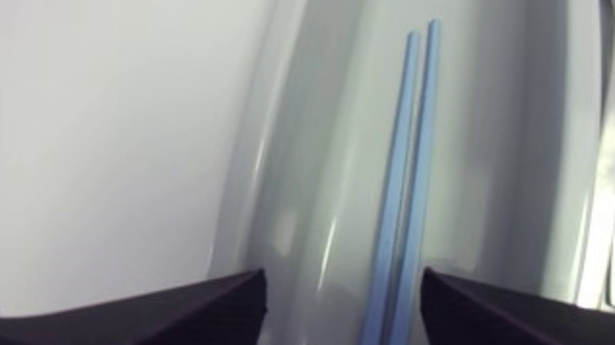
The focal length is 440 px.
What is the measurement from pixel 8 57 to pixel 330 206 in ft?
0.795

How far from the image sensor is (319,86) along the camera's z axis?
0.139 metres

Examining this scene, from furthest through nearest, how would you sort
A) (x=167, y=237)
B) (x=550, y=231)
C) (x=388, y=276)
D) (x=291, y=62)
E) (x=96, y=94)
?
(x=96, y=94) > (x=167, y=237) > (x=388, y=276) > (x=291, y=62) > (x=550, y=231)

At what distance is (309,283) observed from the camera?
0.148 meters

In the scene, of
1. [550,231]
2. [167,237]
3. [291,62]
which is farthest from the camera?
[167,237]

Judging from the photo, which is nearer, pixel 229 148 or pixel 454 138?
pixel 454 138

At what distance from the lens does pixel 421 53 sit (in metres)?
0.161

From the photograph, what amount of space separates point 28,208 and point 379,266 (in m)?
0.180

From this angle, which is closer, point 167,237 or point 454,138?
point 454,138

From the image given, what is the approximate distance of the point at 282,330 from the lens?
0.468ft

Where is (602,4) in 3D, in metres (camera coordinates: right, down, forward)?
(0.121, -0.071, 0.144)

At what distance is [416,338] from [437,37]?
0.112m

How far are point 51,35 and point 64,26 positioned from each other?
0.039 ft

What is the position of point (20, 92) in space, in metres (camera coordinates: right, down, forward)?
(-0.176, -0.047, 0.224)

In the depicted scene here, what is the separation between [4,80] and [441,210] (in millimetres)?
268

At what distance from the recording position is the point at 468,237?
14.0 cm

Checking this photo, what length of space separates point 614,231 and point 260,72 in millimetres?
128

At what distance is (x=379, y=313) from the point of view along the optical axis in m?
0.140

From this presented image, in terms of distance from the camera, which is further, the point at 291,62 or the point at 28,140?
the point at 28,140

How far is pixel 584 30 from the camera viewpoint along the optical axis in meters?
0.097

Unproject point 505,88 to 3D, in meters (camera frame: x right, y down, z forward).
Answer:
(0.073, -0.031, 0.150)

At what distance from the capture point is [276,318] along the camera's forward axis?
138mm

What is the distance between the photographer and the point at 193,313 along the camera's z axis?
78 mm
